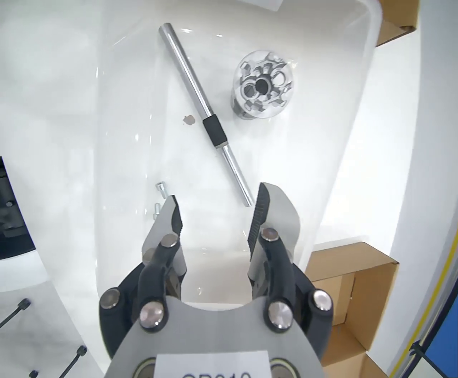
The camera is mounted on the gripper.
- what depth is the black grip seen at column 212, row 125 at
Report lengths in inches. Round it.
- 8 in
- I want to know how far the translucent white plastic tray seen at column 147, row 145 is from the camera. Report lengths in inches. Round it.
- 8 in
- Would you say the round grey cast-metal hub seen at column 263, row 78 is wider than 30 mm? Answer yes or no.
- Yes
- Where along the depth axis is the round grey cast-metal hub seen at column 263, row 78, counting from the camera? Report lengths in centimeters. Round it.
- 15 cm
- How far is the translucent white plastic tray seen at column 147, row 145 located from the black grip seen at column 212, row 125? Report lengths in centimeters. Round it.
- 9 cm
